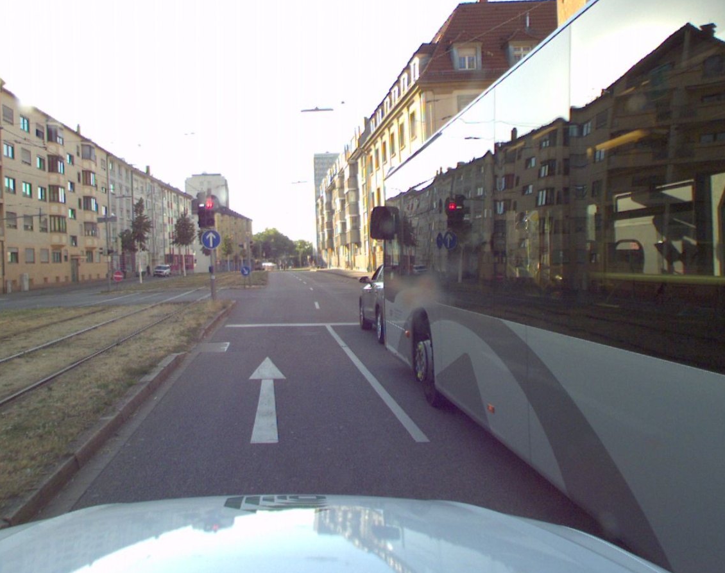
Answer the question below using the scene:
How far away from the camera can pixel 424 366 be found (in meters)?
6.82

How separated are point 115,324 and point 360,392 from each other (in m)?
10.5

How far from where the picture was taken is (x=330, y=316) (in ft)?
58.2

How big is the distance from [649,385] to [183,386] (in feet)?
20.1

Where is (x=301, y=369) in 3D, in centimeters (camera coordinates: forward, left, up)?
(897, 96, -117)

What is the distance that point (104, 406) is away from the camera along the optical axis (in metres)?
5.88

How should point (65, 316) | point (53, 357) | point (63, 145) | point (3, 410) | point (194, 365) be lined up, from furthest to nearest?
point (63, 145)
point (65, 316)
point (53, 357)
point (194, 365)
point (3, 410)

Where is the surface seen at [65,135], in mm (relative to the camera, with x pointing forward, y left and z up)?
(57747, 29929, 14819)

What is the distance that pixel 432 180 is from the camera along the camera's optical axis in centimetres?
636

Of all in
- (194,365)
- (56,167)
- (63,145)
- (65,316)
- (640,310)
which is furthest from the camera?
(63,145)

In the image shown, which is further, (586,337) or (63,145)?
(63,145)

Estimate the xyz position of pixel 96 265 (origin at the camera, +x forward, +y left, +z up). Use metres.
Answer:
(66.64, 30.51, 2.25)

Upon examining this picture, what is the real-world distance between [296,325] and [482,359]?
10695 mm

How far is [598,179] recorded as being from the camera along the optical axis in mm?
5063

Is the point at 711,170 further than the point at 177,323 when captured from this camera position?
No

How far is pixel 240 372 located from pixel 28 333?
8153mm

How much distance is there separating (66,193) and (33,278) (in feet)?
39.8

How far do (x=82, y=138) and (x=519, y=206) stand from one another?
211ft

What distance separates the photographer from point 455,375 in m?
5.65

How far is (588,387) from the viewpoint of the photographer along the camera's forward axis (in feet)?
10.9

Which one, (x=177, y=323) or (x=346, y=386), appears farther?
(x=177, y=323)

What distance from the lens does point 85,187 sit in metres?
63.0

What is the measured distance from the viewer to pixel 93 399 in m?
6.37
